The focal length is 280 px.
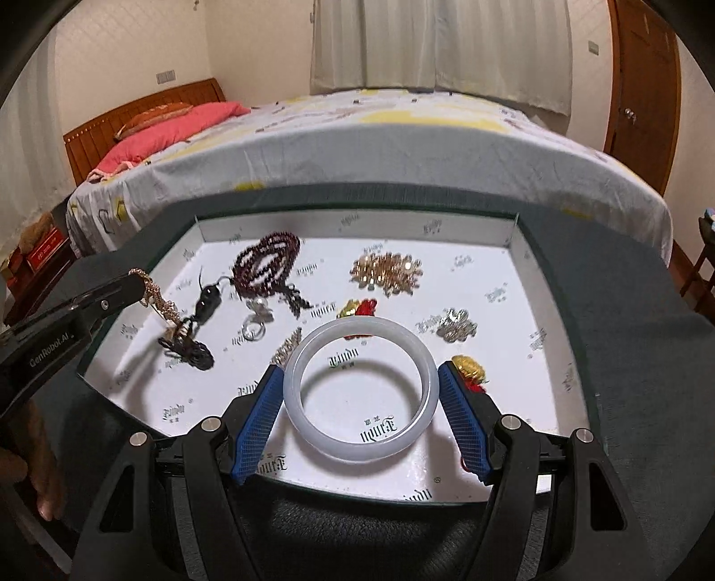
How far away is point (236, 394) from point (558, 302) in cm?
20.2

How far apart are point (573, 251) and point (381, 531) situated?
308 mm

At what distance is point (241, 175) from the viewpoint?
0.435 meters

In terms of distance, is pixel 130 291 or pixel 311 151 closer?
pixel 130 291

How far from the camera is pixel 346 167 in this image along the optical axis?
386 millimetres

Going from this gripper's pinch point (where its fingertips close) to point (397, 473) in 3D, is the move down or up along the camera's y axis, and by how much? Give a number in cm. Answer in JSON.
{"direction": "down", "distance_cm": 4.4}

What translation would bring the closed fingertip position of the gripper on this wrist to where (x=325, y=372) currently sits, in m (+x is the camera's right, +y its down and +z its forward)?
(-0.021, 0.005, 0.022)

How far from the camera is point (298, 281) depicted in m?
0.207

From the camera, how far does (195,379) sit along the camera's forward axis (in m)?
0.150

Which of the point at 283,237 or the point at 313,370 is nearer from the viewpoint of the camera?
the point at 313,370

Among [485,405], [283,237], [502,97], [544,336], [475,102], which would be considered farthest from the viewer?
[502,97]

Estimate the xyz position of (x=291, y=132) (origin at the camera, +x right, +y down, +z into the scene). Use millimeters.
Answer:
(-118, -283, 391)

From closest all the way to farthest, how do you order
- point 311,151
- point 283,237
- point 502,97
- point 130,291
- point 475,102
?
point 130,291, point 283,237, point 311,151, point 475,102, point 502,97

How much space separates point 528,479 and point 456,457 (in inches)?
2.73

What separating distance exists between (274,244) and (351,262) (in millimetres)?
74

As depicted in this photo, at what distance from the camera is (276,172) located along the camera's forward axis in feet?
1.366

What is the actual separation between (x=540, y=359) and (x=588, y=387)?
46 mm

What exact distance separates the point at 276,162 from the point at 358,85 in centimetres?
142.2

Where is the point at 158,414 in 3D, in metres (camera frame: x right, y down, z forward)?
(-0.131, 0.075, 0.130)

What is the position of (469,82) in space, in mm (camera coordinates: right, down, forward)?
(620, -1239, 1106)

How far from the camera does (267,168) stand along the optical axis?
0.417 meters

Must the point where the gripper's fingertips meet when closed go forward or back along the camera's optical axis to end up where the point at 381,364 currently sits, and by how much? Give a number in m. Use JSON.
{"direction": "forward", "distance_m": 0.023}

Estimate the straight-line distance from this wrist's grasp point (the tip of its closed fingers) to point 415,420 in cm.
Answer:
3.6

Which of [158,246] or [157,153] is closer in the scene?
[158,246]

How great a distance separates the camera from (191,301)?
203 millimetres

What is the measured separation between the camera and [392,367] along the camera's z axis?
5.92 inches

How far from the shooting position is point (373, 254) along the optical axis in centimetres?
20.8
